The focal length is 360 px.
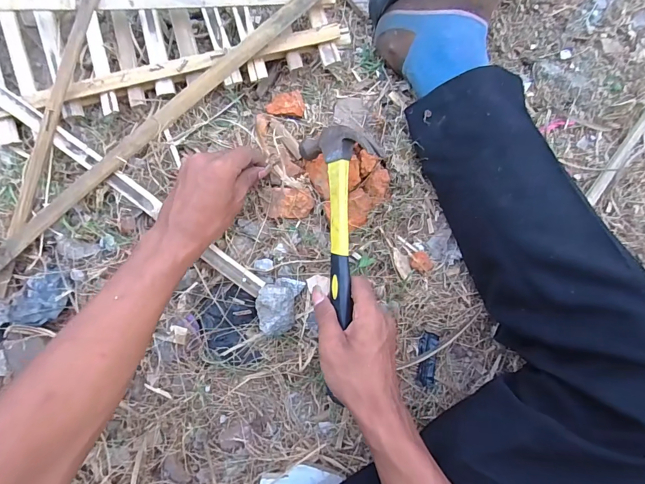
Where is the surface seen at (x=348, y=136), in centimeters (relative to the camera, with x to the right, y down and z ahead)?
(2.4, -9.9, 33.9)

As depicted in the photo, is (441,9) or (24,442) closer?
(24,442)

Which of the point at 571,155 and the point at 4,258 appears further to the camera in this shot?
the point at 571,155

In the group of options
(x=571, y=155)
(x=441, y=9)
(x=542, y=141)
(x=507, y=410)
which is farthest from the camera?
(x=571, y=155)

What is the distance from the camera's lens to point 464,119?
0.37 metres

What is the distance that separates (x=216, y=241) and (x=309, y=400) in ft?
0.70

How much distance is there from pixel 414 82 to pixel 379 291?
24.2 cm

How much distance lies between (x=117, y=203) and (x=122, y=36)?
0.623 ft

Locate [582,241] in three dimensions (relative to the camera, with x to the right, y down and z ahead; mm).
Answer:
(228, -1, 315)

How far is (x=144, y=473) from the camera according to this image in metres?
0.41

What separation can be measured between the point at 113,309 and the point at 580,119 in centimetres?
54.4

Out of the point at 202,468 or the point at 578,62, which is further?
the point at 578,62

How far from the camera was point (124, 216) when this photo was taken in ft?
1.35

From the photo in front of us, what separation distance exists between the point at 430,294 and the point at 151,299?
29.0cm

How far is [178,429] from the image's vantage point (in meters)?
0.42

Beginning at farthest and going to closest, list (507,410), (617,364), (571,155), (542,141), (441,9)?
(571,155) → (441,9) → (542,141) → (507,410) → (617,364)

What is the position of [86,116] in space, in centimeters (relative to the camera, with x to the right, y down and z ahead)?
(-28.0, -14.8, 42.5)

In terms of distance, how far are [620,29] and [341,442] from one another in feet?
2.04

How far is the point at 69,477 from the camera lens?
0.24m

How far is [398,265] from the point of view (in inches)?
15.93

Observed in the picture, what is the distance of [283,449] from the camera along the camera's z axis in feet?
1.32

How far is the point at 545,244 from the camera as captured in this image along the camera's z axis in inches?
12.56

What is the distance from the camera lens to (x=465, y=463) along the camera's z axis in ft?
1.02
